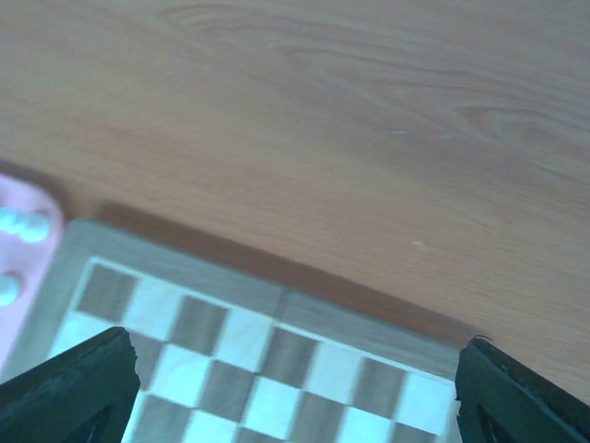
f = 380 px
Prompt: what depth is the spot at (453, 381) at
Reply in plain English.
Response: That's 23.9cm.

Prompt: Tell me: the spot at (477, 99) or the spot at (557, 425), which is nearer the camera? Reply in plain English.
Response: The closer one is the spot at (557, 425).

Prompt: camera to the spot at (485, 109) distance pls
Reply in plain English.
Response: Depth: 29.4cm.

Prompt: Is the separation between the spot at (145, 38) and the camera under 16cm?
Response: nope

Prompt: distance from camera to the spot at (452, 291)? Reply in plain English.
Response: It's roughly 27.2cm from the lens.

Prompt: Estimate depth: the spot at (452, 65). Reply in plain English.
Response: Approximately 29.8cm.

